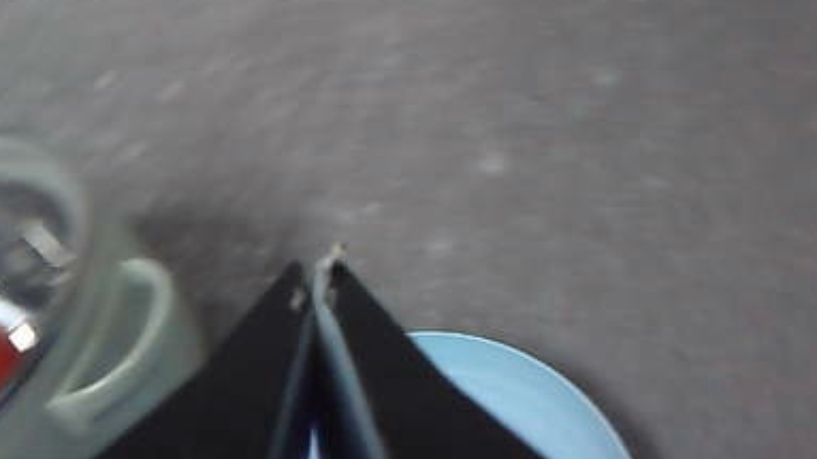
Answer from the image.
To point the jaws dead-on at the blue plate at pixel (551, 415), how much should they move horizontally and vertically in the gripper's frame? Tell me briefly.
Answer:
Move 0.10 m right and 0.20 m down.
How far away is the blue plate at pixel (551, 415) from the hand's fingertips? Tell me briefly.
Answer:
Distance is 0.30 m.
